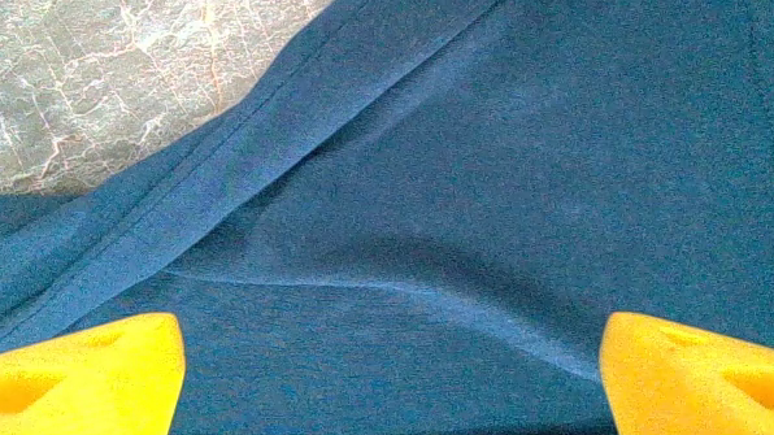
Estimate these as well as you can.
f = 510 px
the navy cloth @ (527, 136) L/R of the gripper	Right.
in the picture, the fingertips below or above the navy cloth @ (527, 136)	Below.
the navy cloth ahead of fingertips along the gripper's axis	3 inches.
